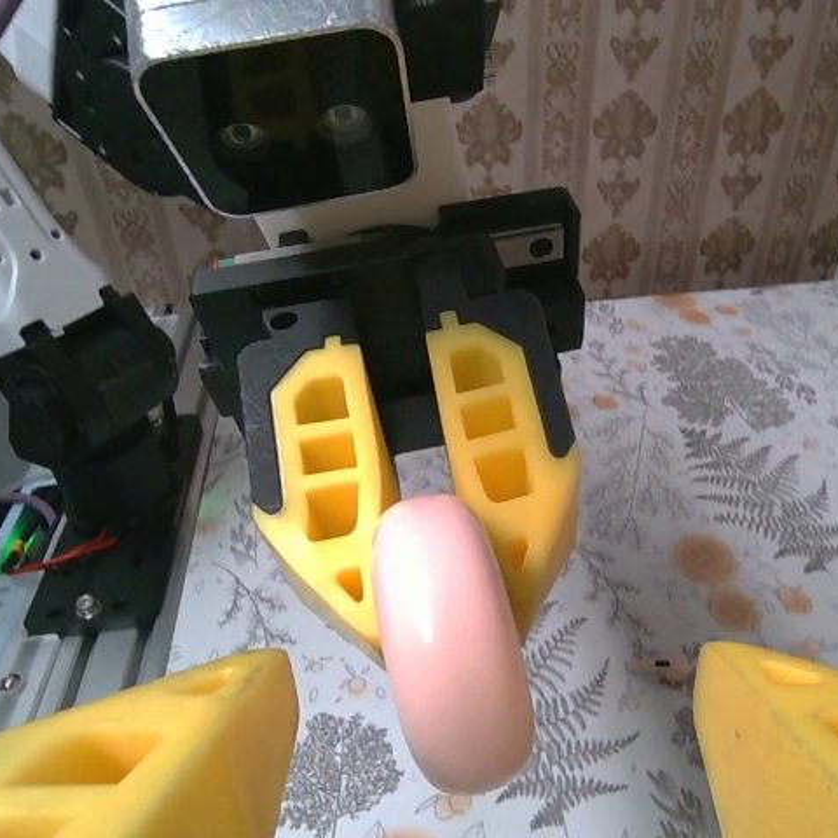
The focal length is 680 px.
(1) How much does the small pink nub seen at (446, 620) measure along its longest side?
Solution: roughly 1.9 inches
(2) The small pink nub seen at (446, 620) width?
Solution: roughly 0.8 inches
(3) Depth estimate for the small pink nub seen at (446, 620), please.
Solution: roughly 4.1 inches
